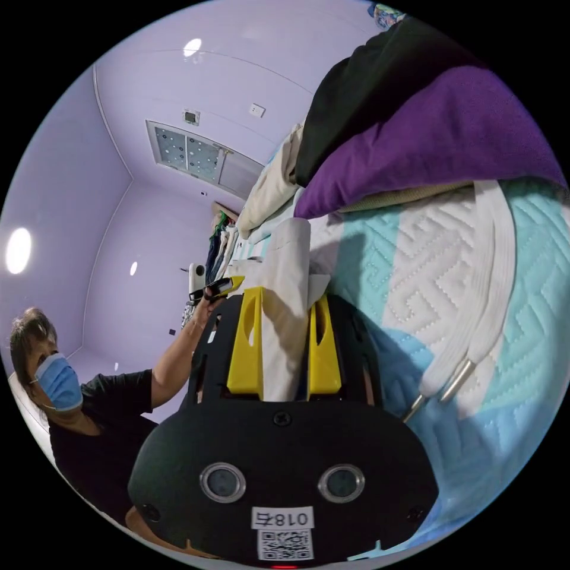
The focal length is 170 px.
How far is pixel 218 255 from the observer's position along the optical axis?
95.9cm

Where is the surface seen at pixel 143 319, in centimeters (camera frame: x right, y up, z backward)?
(-273.3, -52.5, -248.9)

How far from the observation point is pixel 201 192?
7.621 feet

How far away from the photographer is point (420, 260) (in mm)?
92

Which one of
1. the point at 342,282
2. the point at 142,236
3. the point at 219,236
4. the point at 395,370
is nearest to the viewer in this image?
the point at 395,370

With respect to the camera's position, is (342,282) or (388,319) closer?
(388,319)

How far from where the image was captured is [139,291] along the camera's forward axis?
95.51 inches

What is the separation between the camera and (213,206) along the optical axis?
2.641m

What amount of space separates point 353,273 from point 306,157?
14.6 cm

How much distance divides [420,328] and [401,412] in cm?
5.5

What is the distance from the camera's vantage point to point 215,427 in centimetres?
4.0

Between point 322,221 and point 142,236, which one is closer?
point 322,221

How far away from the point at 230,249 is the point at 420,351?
999mm

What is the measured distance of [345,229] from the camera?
16.6 centimetres

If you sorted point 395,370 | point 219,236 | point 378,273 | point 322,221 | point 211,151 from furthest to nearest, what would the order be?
point 211,151 → point 219,236 → point 322,221 → point 378,273 → point 395,370

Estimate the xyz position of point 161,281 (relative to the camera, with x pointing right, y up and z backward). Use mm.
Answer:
(-2359, 188, -2628)

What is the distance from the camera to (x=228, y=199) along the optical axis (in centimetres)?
240.0

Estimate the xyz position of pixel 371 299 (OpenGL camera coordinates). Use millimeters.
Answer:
(66, -6, -121)

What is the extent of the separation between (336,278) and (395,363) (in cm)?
9.4

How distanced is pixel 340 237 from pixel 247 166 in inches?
77.88

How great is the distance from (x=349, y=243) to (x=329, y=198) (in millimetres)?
50

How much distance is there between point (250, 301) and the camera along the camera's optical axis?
0.338 feet

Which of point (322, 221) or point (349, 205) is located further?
point (322, 221)
